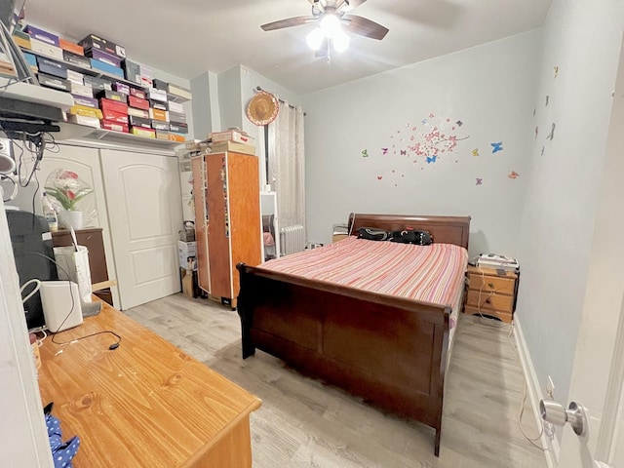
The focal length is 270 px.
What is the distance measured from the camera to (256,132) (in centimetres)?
349

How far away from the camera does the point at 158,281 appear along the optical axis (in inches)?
125

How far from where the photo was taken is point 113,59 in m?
2.51

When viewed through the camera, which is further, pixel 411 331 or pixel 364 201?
pixel 364 201

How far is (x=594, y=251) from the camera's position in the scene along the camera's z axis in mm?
463

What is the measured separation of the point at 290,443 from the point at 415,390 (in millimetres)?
696

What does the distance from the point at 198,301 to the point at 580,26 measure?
3.80 m

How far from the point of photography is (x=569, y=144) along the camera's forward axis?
149 centimetres

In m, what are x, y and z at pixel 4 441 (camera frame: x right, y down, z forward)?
(-0.32, 0.22, 0.28)

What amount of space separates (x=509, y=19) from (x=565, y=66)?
114cm

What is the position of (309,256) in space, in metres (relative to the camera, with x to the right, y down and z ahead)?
(-0.02, 0.21, 2.44)

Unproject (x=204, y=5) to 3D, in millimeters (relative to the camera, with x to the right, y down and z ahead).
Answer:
(-874, -1855, 2154)

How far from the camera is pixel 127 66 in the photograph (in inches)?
103

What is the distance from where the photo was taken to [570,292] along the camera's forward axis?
49.5 inches

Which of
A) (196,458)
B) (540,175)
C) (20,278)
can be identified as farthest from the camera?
(540,175)

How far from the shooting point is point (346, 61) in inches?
122

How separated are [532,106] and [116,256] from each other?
4.51m

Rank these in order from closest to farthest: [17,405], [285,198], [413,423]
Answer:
[17,405] < [413,423] < [285,198]

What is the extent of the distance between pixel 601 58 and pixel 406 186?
7.36ft

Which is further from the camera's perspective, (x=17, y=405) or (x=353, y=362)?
(x=353, y=362)

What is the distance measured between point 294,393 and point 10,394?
1648 mm

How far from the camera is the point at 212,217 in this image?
2857 millimetres

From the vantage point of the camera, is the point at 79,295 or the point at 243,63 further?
the point at 243,63
